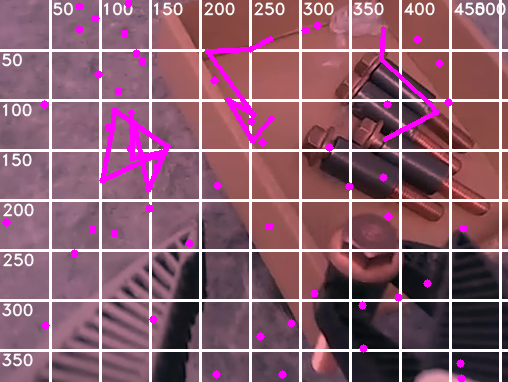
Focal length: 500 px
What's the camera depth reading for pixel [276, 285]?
~7.8 inches
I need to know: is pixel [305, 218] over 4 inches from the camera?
yes
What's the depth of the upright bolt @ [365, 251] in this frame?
~4.8 inches
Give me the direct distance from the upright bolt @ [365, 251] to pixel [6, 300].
~5.0 inches
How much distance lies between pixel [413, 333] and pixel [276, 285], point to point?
~2.3 inches
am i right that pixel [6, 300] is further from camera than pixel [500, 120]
no
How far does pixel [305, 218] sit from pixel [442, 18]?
~5.1 inches
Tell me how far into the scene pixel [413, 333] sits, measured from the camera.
~7.9 inches
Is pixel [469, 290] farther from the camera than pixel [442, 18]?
no
